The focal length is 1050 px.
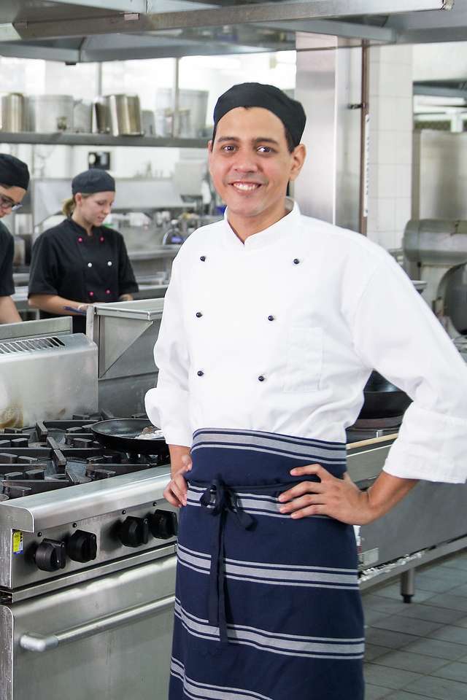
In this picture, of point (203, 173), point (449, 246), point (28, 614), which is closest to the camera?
point (28, 614)

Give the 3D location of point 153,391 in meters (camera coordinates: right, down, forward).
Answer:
(-0.16, 0.08, 2.08)

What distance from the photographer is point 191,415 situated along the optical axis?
193 centimetres

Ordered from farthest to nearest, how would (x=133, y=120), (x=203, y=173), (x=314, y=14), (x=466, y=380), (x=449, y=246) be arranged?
1. (x=203, y=173)
2. (x=133, y=120)
3. (x=449, y=246)
4. (x=314, y=14)
5. (x=466, y=380)

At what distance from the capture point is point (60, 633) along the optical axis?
7.57ft

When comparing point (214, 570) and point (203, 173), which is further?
point (203, 173)

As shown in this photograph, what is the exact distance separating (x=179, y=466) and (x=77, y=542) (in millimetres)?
425

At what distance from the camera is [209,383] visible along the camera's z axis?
1835 millimetres

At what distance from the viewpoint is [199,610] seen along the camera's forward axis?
185 cm

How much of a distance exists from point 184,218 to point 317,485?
649cm

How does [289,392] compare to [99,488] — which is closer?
[289,392]

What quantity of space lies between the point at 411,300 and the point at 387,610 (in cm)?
263

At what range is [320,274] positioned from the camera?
175cm

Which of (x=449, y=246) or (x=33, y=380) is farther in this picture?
(x=449, y=246)

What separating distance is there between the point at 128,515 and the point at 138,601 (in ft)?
0.71

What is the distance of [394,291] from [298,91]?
110 inches

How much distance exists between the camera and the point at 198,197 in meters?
8.43

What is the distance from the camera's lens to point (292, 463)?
177cm

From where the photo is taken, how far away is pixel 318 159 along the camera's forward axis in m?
4.35

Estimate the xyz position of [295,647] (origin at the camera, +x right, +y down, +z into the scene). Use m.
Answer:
(0.10, 0.50, 1.77)

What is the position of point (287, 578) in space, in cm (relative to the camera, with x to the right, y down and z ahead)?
(9, 39, 178)

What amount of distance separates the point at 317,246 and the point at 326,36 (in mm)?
2414

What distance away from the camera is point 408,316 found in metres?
1.70
